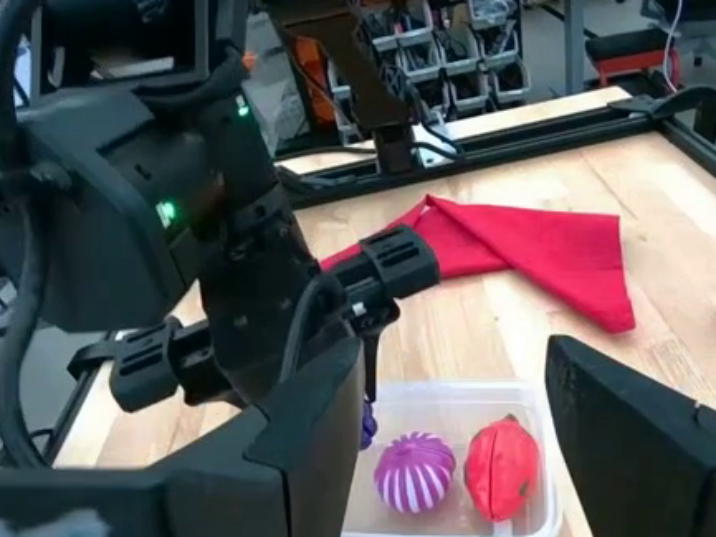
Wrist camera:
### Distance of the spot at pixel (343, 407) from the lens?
0.082 meters

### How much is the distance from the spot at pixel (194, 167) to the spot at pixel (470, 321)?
0.360 meters

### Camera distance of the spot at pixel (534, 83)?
3.020 meters

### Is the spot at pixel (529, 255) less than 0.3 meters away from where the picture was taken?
nope

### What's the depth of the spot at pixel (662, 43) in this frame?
2.718 meters

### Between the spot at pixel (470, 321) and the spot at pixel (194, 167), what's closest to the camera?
the spot at pixel (194, 167)

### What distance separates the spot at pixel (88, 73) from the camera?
0.223 meters

